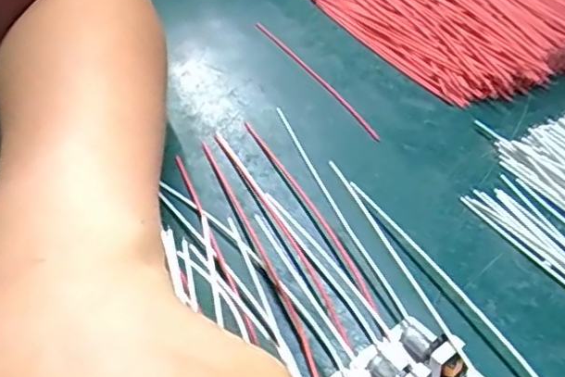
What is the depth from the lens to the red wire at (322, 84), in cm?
34.0
